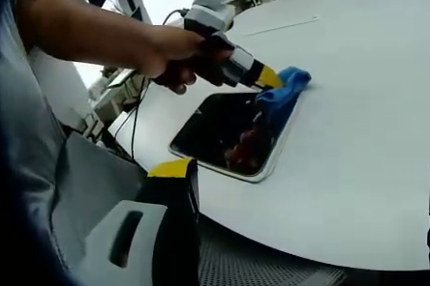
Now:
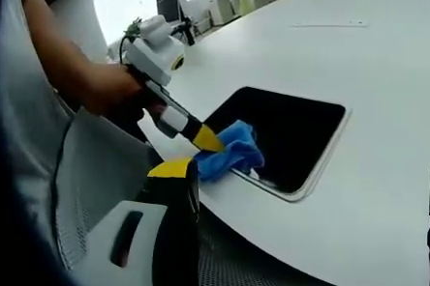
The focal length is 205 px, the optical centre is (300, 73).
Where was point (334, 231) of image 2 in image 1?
[299, 205]
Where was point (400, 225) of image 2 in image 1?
[365, 190]
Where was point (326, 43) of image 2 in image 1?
[283, 42]
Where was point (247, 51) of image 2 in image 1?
hidden
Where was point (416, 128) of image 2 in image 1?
[371, 96]
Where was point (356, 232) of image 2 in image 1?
[321, 203]
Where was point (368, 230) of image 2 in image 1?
[332, 199]
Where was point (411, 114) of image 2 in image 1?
[364, 85]
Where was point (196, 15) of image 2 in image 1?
hidden
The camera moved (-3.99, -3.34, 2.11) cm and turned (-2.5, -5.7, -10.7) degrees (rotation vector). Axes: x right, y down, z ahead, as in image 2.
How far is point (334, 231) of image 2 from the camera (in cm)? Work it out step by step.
Match in image 1: (299, 205)
Lens distortion: too large to triangulate
Estimated depth ~ 15.0 cm
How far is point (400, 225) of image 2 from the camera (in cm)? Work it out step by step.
Match in image 1: (365, 190)
Lens distortion: too large to triangulate
Estimated depth ~ 13.6 cm
